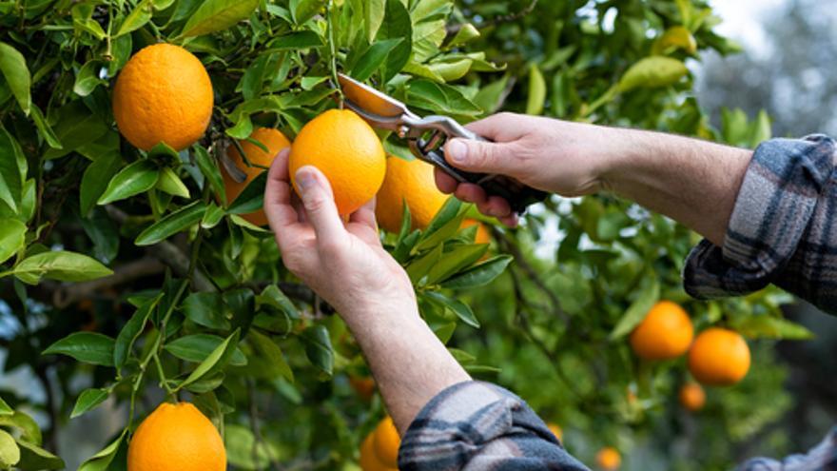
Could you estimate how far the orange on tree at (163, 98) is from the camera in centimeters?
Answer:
105 cm
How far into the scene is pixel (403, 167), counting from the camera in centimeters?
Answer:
120 cm
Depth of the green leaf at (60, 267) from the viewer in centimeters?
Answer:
113 cm
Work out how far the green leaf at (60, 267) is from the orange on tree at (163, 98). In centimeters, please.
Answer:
18 cm
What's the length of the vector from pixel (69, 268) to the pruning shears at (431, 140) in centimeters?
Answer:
31 cm
